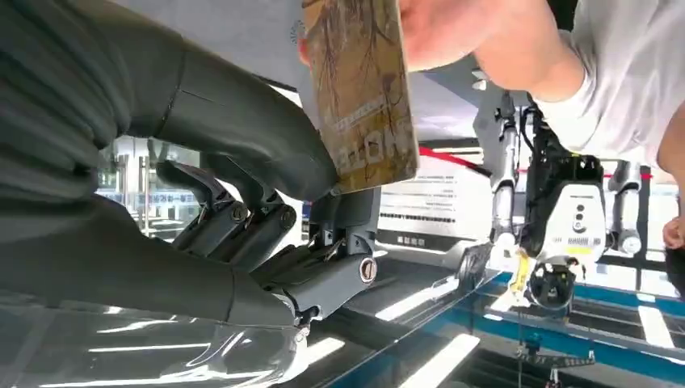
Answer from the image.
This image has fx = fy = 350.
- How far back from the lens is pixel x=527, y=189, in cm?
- approx. 175 centimeters
